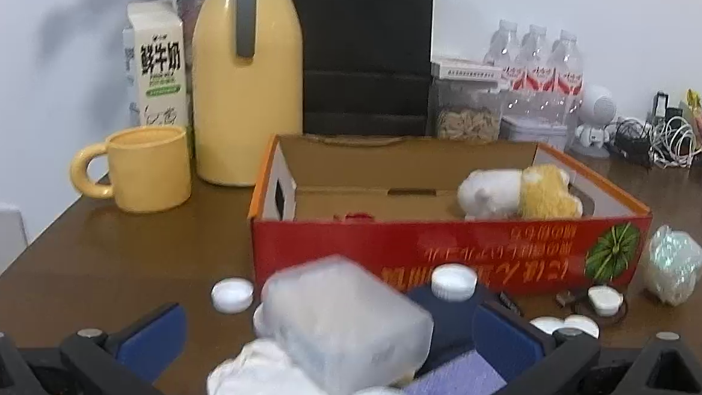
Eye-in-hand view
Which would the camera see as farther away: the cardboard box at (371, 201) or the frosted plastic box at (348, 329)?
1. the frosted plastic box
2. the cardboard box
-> 2
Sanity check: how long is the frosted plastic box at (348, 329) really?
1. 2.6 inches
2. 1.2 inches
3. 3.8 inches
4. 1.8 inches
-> 3
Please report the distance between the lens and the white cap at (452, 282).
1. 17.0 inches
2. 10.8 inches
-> 2
